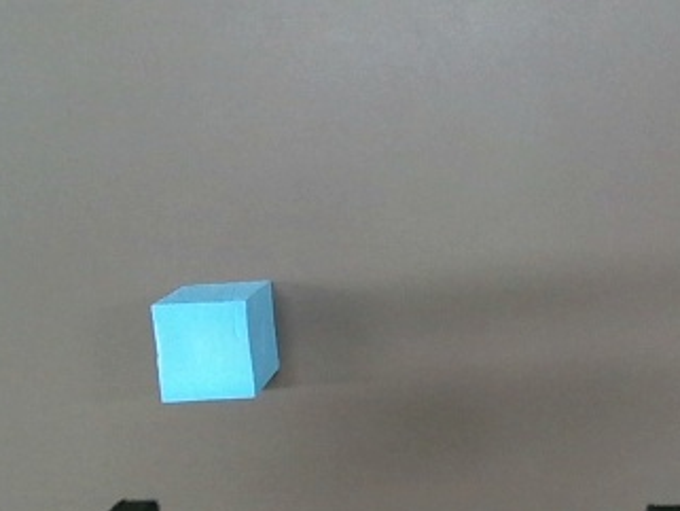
The depth of point (577, 75) is 500 mm.
As far as I can tell, point (153, 151) is 557 mm from the camera.
Along the camera's viewing axis, point (526, 234) is 527 mm out.
From where the picture was taken, point (670, 456) is about 543 mm away.
The camera sees point (655, 274) at a depth of 518 mm.
From the viewpoint of this photo, point (142, 71) is 547 mm away.
